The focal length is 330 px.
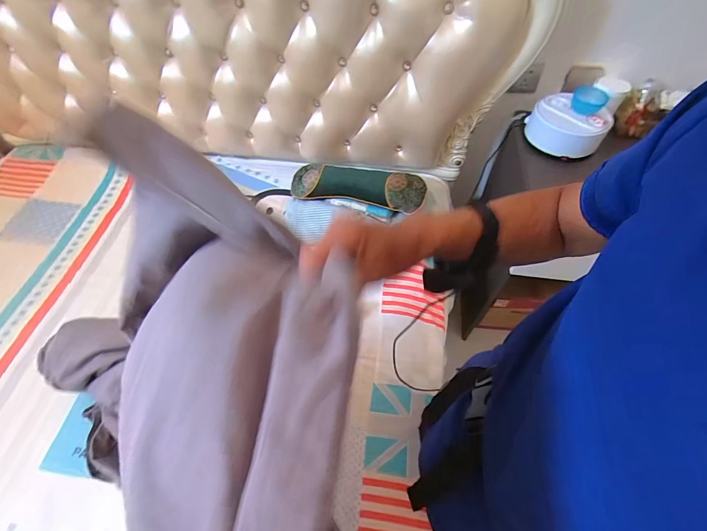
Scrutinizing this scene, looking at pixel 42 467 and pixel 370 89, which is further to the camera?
pixel 370 89

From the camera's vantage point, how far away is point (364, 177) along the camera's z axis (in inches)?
42.77

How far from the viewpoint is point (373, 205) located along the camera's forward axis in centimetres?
106.5

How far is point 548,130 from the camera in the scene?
95.2cm

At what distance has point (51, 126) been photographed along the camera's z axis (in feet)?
4.035

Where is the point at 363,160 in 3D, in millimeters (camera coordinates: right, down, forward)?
(36, -398, 1255)

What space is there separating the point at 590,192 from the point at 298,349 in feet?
1.009

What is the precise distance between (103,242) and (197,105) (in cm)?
53.9

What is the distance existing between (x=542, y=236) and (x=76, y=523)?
3.475 feet

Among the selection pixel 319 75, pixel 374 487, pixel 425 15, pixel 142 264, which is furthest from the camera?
pixel 319 75

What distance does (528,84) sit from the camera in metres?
1.038

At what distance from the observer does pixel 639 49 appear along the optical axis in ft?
3.423

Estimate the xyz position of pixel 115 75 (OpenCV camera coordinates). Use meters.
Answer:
(-0.749, -0.598, 1.043)

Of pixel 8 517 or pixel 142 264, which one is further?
pixel 8 517

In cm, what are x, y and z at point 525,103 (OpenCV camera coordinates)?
(57.0, -53.8, 109.9)

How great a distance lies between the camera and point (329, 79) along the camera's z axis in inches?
40.68

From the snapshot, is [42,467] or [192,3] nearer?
[42,467]

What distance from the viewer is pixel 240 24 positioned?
0.895m

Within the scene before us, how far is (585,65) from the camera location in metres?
1.026

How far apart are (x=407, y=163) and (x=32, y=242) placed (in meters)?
1.353

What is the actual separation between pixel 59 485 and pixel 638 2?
1960 mm

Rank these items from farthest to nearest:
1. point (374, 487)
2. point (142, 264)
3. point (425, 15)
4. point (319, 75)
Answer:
point (319, 75) → point (425, 15) → point (374, 487) → point (142, 264)

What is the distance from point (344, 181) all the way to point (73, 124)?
1.053 metres
